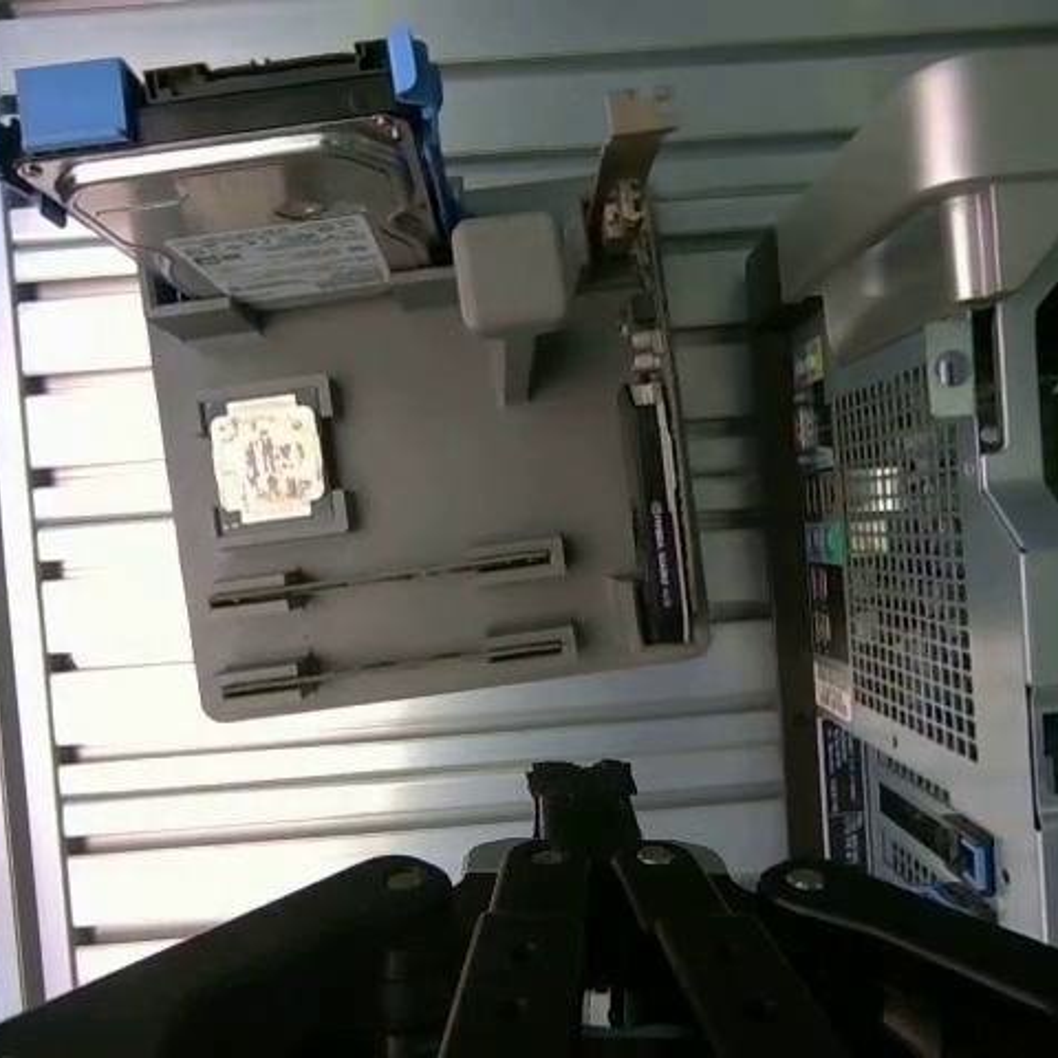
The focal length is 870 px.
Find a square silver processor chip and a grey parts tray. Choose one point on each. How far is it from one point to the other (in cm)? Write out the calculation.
Square silver processor chip: at (270, 463), depth ≈ 34.7 cm
Grey parts tray: at (455, 552), depth ≈ 35.9 cm
Difference in the image plane ≈ 8.1 cm
Depth difference = 35.9 − 34.7 = 1.2 cm
Total distance = √(difference in the image plane² + depth difference²) = √(8.1² + 1.2²) = 8.2 cm
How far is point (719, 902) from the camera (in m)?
0.098
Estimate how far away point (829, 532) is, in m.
0.326
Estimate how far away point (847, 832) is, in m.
0.355
